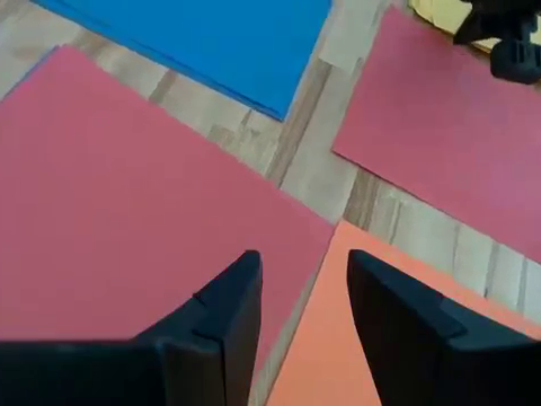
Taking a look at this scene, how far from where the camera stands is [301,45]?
1.374 ft

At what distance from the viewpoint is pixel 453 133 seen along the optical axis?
0.441 metres

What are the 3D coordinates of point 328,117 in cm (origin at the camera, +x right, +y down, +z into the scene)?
(6.4, -9.3, 40.1)

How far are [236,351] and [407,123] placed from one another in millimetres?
416

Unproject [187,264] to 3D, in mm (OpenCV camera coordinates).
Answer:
(-72, 54, 321)

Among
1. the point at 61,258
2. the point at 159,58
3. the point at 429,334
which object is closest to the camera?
the point at 429,334

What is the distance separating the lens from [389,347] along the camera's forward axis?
77 millimetres

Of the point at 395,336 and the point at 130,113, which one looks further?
the point at 130,113

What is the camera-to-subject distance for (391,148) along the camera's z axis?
41.1cm

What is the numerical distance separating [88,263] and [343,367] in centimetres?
24.0

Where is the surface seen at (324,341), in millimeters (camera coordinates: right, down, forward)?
(49, 127, 332)

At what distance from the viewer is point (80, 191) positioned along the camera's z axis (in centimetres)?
31.5

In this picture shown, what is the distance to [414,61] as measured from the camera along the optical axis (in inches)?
18.02

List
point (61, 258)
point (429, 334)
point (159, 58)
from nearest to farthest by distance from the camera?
point (429, 334) < point (61, 258) < point (159, 58)

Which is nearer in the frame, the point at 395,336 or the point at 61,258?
the point at 395,336

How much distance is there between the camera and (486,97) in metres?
0.474

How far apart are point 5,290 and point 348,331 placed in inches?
11.39

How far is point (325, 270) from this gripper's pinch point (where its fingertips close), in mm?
249

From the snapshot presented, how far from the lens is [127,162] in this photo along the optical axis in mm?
332

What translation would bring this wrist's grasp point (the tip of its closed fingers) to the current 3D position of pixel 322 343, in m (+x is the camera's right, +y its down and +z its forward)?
(0.036, 0.108, 0.222)

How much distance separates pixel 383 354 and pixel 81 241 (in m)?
0.289

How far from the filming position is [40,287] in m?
0.287

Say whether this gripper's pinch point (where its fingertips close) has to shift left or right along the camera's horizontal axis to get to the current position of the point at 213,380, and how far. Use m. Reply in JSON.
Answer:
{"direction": "left", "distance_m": 0.020}

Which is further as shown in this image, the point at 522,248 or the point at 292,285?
the point at 522,248

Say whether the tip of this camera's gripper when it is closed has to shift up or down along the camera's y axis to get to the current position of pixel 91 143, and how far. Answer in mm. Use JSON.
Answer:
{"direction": "up", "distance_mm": 73}

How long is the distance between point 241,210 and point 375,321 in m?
0.269
